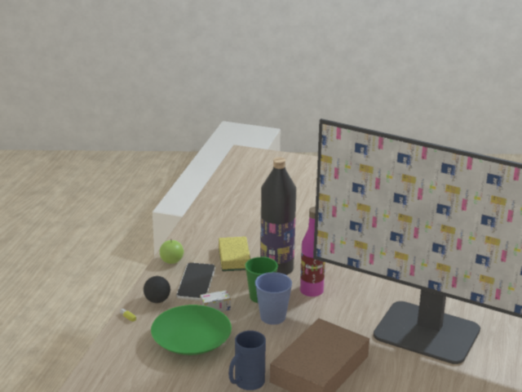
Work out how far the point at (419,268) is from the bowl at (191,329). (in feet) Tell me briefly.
roughly 1.8 ft
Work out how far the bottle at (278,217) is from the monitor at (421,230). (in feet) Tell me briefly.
roughly 1.3 ft
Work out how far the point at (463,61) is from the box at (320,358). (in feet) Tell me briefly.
roughly 9.4 ft
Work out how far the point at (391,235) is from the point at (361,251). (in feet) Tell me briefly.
roughly 0.3 ft
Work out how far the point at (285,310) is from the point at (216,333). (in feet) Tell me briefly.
roughly 0.6 ft
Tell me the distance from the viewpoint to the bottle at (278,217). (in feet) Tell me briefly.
Close to 8.1 ft.
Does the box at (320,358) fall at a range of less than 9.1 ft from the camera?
yes
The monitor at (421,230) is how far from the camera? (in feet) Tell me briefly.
It's 7.3 ft away.
